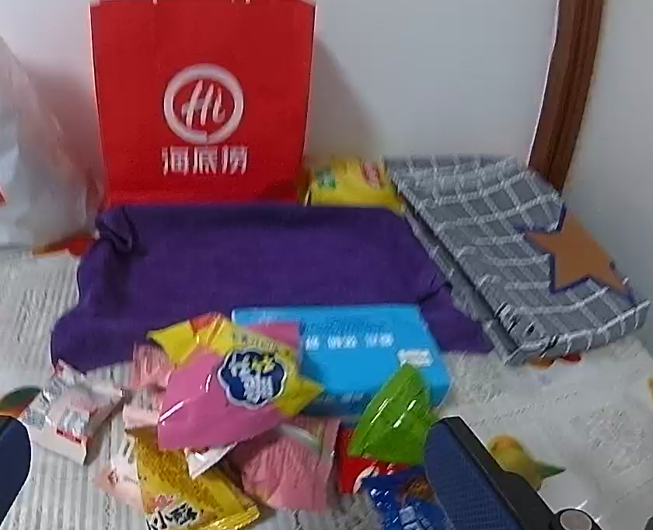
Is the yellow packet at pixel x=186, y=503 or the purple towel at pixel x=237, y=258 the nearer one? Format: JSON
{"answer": "yellow packet"}
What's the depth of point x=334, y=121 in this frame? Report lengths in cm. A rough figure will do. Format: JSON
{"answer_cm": 65}
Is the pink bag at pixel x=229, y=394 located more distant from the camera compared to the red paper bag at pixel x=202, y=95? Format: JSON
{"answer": false}
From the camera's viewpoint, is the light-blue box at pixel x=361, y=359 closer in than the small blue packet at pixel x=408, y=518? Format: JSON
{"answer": false}
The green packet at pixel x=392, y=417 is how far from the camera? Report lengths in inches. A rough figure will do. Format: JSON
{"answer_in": 12}
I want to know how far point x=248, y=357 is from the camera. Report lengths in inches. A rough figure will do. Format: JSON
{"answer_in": 10}
